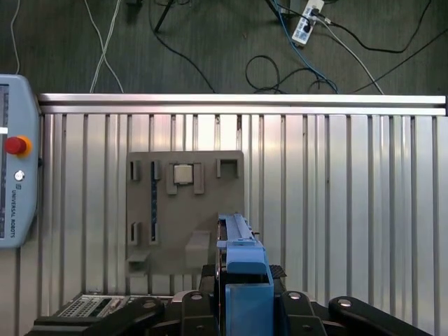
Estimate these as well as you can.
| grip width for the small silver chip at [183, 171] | 3.1 cm |
